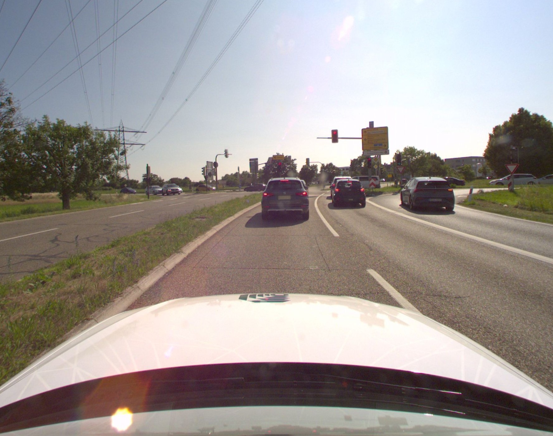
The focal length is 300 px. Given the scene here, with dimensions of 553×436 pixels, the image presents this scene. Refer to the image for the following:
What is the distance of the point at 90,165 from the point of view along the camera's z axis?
1823cm

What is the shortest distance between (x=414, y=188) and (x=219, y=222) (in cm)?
949

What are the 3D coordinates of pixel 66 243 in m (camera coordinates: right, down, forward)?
(-5.22, 0.62, 7.39)

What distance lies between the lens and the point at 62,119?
17.8 m

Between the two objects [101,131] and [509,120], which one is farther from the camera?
[509,120]

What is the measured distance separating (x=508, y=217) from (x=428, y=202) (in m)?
2.87

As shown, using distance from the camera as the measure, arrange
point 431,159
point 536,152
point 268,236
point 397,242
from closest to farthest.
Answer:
point 397,242 → point 268,236 → point 536,152 → point 431,159

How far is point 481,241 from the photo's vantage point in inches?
296

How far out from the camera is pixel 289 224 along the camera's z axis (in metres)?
10.5

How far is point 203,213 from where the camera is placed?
12.4 m

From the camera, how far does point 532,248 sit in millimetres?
6800

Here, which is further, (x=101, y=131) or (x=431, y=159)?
(x=431, y=159)

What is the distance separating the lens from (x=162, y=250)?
6.03 m

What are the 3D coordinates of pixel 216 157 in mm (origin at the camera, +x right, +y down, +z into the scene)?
(-8942, -8774, 43499)

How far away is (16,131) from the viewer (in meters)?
14.9

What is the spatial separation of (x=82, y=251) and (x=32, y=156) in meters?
18.3

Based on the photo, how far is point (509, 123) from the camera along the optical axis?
1714 inches

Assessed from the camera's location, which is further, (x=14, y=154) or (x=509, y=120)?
(x=509, y=120)

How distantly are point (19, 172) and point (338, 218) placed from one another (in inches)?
695

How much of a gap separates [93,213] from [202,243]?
34.2 feet

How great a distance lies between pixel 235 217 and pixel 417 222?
662 cm

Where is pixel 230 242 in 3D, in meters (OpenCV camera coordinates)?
(-1.16, 0.57, 7.53)

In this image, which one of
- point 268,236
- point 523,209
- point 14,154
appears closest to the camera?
point 268,236
